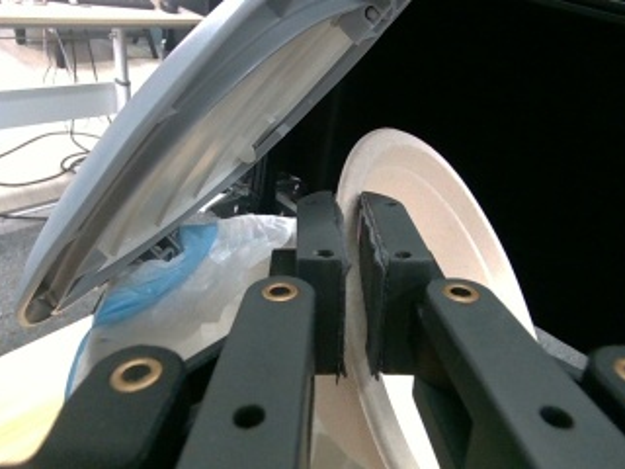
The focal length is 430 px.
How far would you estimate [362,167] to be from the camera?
0.502 ft

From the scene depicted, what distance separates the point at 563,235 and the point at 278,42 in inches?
42.44

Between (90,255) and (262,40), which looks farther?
(90,255)

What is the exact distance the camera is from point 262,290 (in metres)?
0.078

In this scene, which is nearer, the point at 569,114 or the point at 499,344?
the point at 499,344

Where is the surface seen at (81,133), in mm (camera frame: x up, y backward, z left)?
(520, -2199, 1197)

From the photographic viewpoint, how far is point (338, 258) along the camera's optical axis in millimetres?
86

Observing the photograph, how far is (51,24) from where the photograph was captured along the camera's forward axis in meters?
1.160

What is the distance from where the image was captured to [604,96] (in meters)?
0.849

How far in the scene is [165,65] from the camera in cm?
8.4

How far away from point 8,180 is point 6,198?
0.140m

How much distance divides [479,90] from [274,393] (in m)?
1.081

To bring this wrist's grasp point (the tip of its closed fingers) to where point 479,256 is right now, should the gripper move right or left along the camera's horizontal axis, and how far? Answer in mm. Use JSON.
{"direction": "right", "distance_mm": 80}

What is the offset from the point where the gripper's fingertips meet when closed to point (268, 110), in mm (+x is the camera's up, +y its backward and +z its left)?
(62, -122, 30)

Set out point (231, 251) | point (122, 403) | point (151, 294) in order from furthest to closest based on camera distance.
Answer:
point (231, 251) → point (151, 294) → point (122, 403)

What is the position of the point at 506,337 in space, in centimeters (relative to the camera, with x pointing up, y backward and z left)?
(-1.6, -6.4, -2.9)

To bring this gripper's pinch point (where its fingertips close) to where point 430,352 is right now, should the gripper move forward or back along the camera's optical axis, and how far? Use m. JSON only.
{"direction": "back", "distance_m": 0.031}

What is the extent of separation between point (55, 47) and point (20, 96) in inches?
45.72

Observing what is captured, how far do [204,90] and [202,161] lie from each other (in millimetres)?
125

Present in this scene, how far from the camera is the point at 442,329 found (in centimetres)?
6.9

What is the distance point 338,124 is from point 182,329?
1121 millimetres

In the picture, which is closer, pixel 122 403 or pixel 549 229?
pixel 122 403

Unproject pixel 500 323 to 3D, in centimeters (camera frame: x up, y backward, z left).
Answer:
(-1.4, -6.7, -3.0)

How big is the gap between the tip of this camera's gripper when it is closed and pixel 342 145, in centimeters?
122.0

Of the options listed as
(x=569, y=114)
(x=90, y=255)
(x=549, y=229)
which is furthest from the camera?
(x=549, y=229)

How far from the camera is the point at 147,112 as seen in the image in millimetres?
84

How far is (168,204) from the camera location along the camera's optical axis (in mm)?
218
